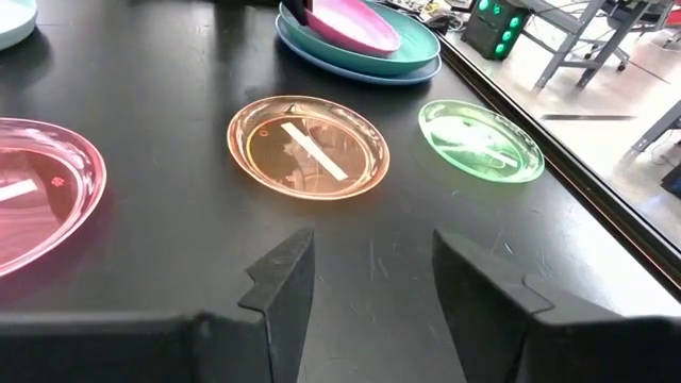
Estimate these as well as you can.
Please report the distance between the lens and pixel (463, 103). Around 47 cm.
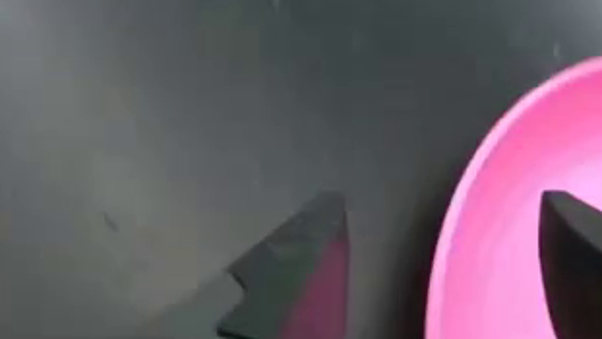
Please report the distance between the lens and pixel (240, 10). Around 20 cm.
